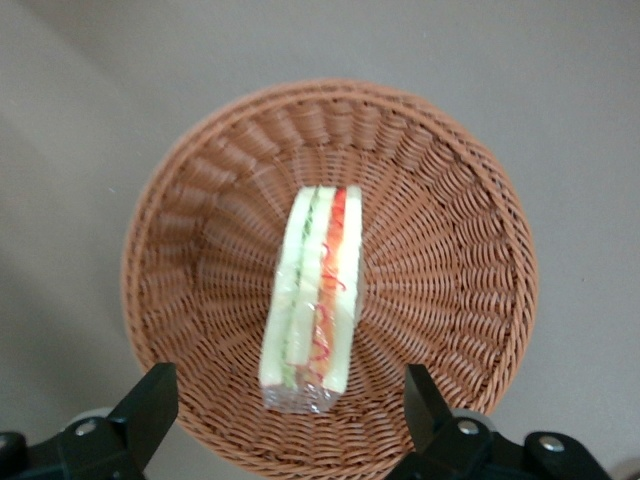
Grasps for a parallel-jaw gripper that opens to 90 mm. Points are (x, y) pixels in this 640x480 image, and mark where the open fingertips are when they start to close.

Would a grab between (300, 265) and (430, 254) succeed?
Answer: No

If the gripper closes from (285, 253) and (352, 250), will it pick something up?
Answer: No

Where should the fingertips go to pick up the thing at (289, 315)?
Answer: [[238, 340], [382, 336]]

